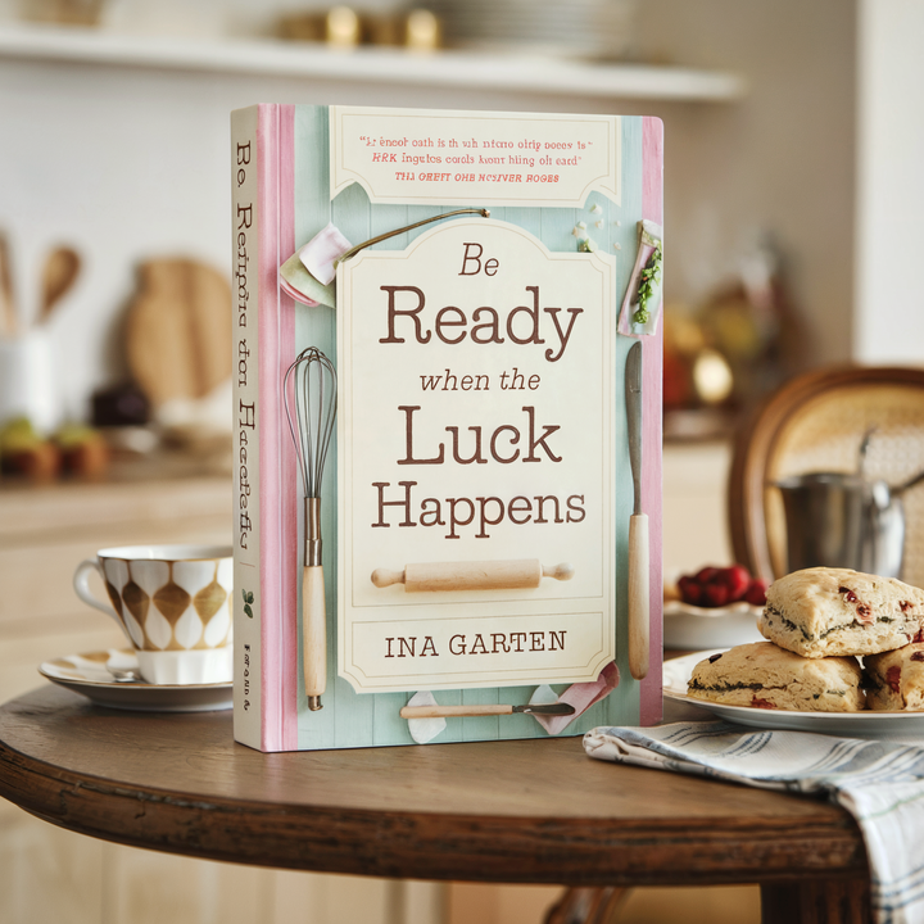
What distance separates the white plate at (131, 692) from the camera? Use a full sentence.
From where the picture was taken, the white plate at (131, 692) is about 86.6 cm away.
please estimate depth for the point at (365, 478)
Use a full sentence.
The point at (365, 478) appears at a camera distance of 80.1 cm.
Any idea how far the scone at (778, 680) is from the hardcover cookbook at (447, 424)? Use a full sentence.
The segment joining the scone at (778, 680) and the hardcover cookbook at (447, 424) has a length of 17.5 cm.
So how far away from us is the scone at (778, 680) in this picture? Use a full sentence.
Measured from the camera, the scone at (778, 680) is 79.5 cm away.
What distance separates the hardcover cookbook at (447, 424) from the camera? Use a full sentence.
The distance between the lens and the hardcover cookbook at (447, 424) is 81.1 cm.
